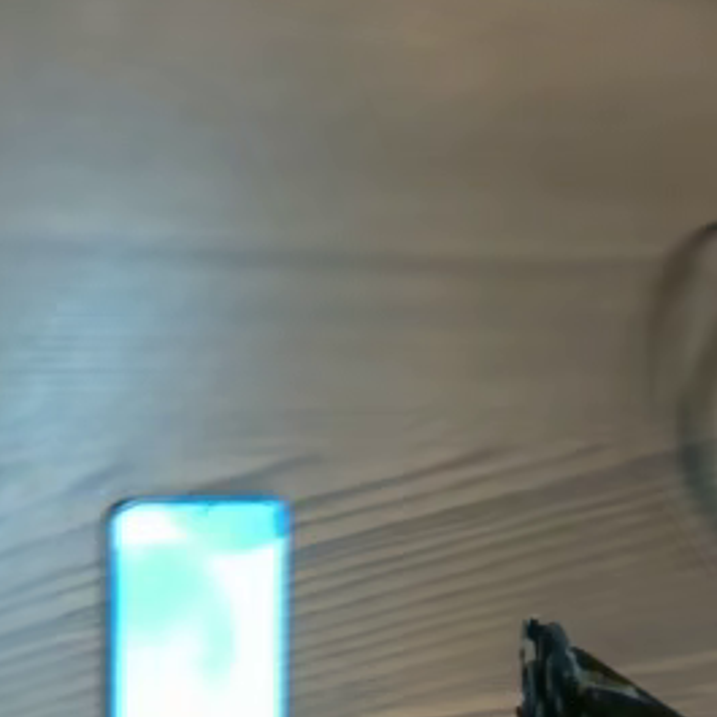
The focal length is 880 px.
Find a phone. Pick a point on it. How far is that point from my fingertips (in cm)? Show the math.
Where the fingertips would meet: at (223, 683), depth ~ 9.5 cm
Phone: at (204, 545), depth ~ 36.0 cm
Forward = object depth - fingertip depth = 36.0 - 9.5 = 26.5 cm
Right of the fingertips ~ -1.1 cm
Down from the fingertips ~ 3.7 cm
Distance = sqrt(forward**2 + right**2 + down**2) = sqrt(26.5**2 + (-1.1)**2 + 3.7**2) = 26.8 cm
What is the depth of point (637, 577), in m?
0.464
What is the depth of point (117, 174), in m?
0.357
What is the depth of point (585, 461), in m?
0.451
